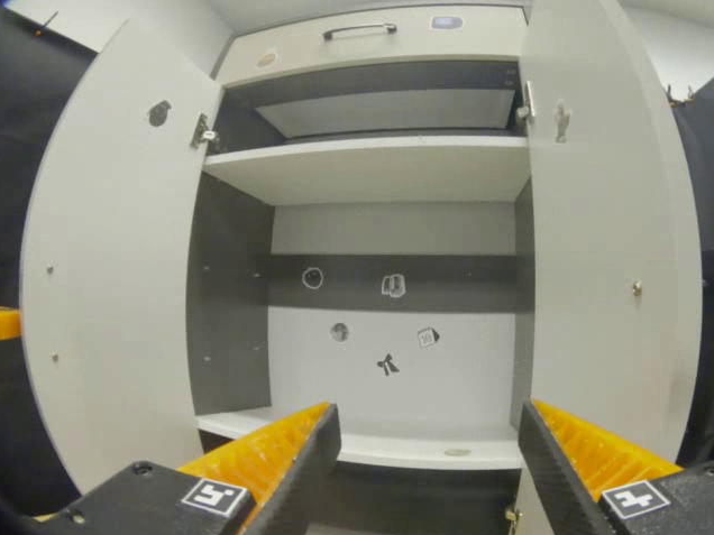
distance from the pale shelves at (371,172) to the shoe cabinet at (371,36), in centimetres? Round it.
About 24 centimetres
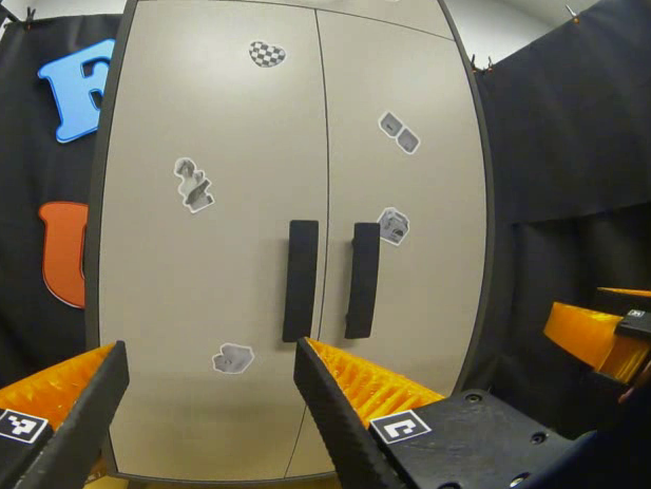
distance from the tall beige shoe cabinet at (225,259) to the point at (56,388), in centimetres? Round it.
About 26 centimetres
